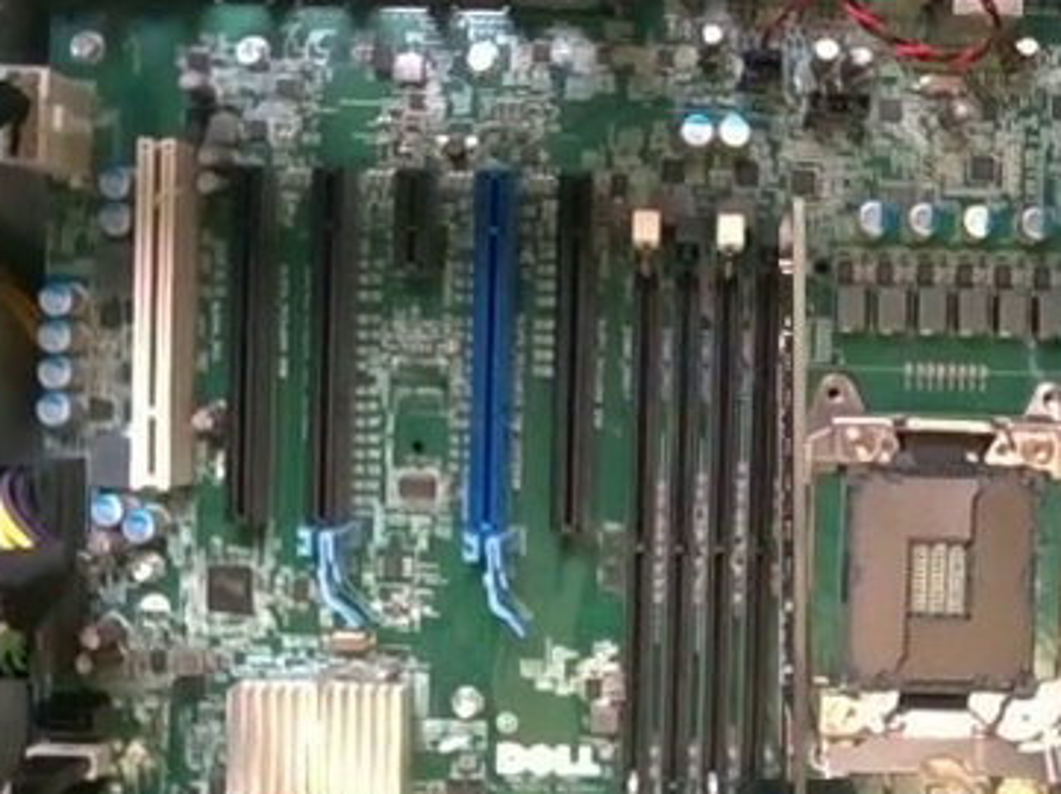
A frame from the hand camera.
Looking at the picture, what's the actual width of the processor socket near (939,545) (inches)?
roughly 1.9 in
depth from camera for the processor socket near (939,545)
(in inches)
The depth is 11.8 in.
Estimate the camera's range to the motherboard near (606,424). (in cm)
29.8 cm from the camera.
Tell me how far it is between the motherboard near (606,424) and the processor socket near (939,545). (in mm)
roughly 91 mm
